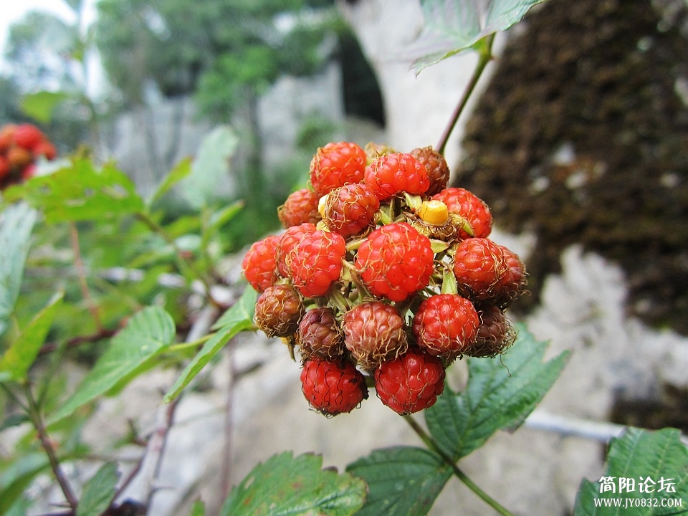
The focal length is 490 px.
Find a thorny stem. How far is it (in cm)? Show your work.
Pixel: (49, 451)
Edge pixels: (25, 389), (75, 511)
Apparent size = √((75 − 25)² + (511 − 389)²) = 132 px
True size ≈ 3.4 cm
Depth = focal length × true size ÷ apparent size = 490 × 3.4 ÷ 132 = 12.6 cm
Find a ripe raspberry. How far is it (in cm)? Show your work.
Pixel: (395, 261)
Edge pixels: (365, 284), (427, 237)
Apparent size = √((427 − 365)² + (284 − 237)²) = 78 px
True size ≈ 1.3 cm
Depth = focal length × true size ÷ apparent size = 490 × 1.3 ÷ 78 = 8.2 cm
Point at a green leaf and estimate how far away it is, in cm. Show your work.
Pixel: (494, 396)
Edge pixels: (436, 441), (567, 352)
Apparent size = √((567 − 436)² + (441 − 352)²) = 158 px
True size ≈ 3.8 cm
Depth = focal length × true size ÷ apparent size = 490 × 3.8 ÷ 158 = 11.8 cm
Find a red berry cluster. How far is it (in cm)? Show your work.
Pixel: (383, 277)
Edge pixels: (359, 146), (404, 413)
Apparent size = √((404 − 359)² + (413 − 146)²) = 271 px
True size ≈ 4.7 cm
Depth = focal length × true size ÷ apparent size = 490 × 4.7 ÷ 271 = 8.5 cm
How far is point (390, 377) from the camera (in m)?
0.081
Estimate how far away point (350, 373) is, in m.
0.084
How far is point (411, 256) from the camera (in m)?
0.078
